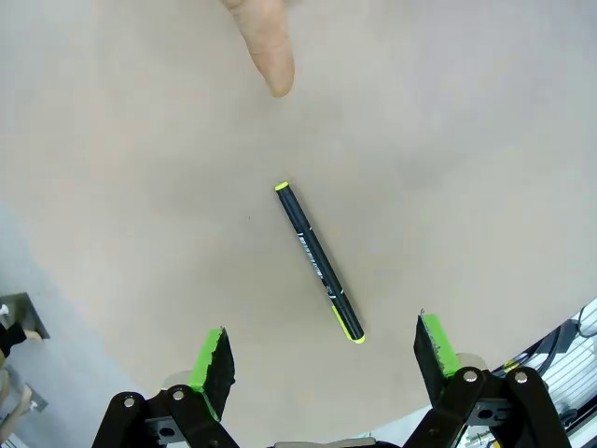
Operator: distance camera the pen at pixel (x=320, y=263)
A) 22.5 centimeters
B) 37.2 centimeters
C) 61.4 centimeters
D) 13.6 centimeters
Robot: A
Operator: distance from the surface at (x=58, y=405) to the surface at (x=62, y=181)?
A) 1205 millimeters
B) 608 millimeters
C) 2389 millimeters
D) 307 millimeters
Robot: C
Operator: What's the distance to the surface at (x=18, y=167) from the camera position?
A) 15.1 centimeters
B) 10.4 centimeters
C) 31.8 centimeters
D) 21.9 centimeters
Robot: D
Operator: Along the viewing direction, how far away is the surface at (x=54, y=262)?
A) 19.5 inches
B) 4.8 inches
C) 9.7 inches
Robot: C
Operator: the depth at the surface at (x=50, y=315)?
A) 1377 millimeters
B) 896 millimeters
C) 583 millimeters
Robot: A
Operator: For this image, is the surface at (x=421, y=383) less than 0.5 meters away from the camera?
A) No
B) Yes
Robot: B
